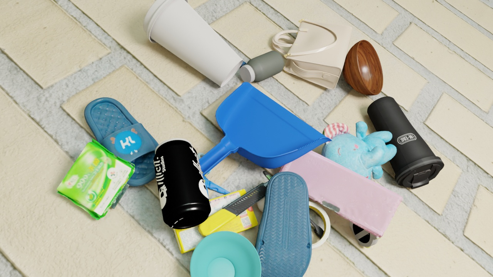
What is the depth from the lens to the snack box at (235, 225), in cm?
65.8
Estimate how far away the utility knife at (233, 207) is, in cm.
66.3
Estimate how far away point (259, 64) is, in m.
0.842
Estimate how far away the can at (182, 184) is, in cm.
62.1
